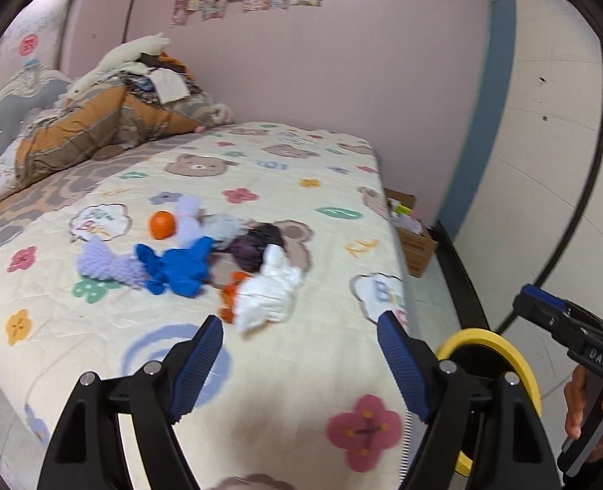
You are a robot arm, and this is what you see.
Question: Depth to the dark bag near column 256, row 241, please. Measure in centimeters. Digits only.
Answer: 34.3

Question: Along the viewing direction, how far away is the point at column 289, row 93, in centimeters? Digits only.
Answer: 148.0

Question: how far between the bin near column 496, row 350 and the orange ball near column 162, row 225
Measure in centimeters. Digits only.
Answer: 65.7

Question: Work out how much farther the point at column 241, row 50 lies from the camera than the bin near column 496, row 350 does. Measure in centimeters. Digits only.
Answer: 99.9

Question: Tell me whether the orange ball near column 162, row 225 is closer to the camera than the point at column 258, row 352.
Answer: No.

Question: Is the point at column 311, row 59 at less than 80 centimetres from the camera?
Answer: No.

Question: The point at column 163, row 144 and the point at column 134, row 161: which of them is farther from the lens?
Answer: point at column 163, row 144

